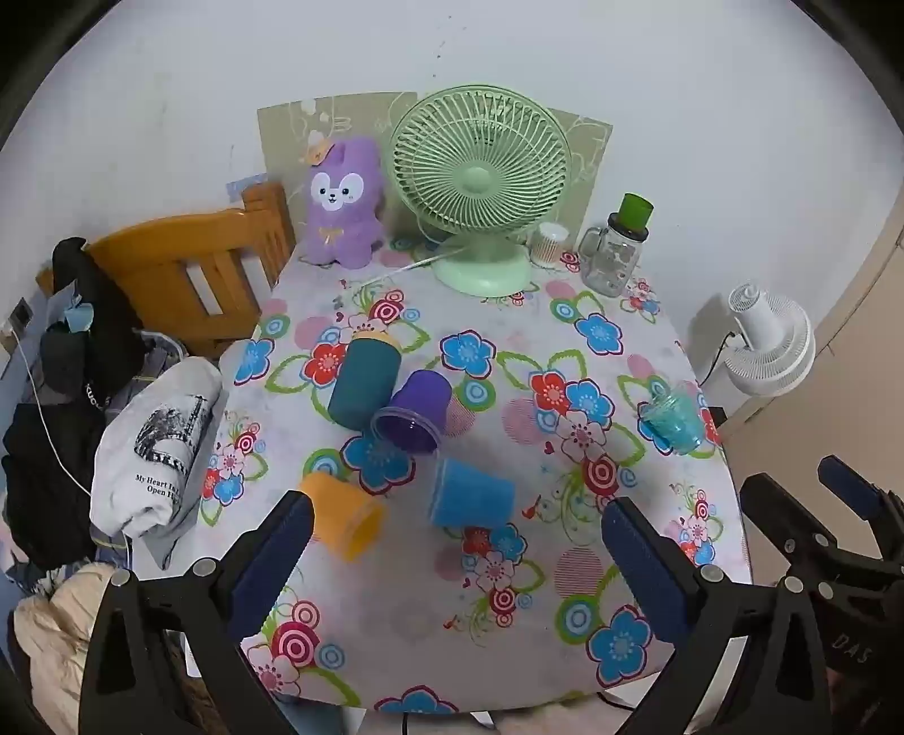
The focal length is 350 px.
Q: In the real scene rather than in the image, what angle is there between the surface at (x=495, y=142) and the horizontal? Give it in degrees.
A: 84
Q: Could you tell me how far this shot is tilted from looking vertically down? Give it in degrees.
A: 38
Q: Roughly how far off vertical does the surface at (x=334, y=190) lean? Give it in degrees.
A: 35
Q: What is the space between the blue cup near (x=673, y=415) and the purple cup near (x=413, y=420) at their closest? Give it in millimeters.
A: 263
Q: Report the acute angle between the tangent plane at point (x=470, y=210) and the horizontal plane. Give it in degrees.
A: 75
